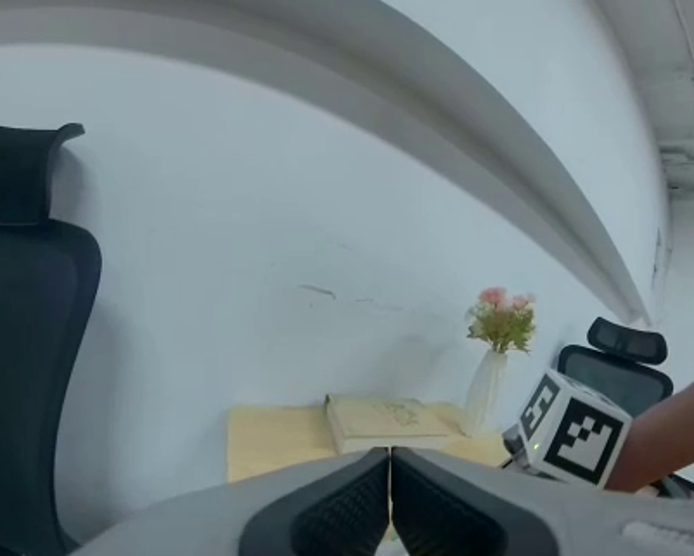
Operator: Which object lies further away from the lens, the surface at column 622, row 359 or the surface at column 236, row 208?
Robot: the surface at column 622, row 359
Operator: What's the z-distance of the surface at column 492, row 115 from the camera?
Robot: 0.517 meters
Operator: what is distance of the surface at column 497, row 198 to the camera
Robot: 0.682 meters
Operator: So how far is the surface at column 597, row 264 from the surface at column 456, row 523?
Robot: 1.648 meters
Operator: What distance is there between the surface at column 622, row 359 and the surface at column 236, row 208?
Robot: 1.437 meters
Operator: Is the surface at column 597, row 264 less than 0.78 meters from the camera? True or false?
Robot: false
Operator: Which is closer: the surface at column 456, row 523, the surface at column 286, row 272?
Robot: the surface at column 456, row 523
Operator: what's the real distance the surface at column 497, row 198 to the surface at column 492, row 115
Robot: 0.248 meters
